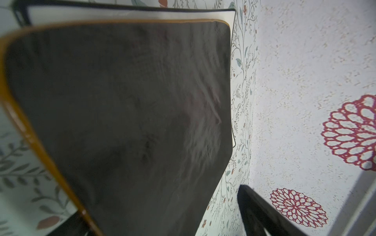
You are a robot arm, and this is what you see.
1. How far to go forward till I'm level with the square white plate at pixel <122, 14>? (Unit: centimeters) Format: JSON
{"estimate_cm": 4.5}
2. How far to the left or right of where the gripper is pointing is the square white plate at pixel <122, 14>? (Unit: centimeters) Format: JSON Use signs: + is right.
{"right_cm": -3.5}
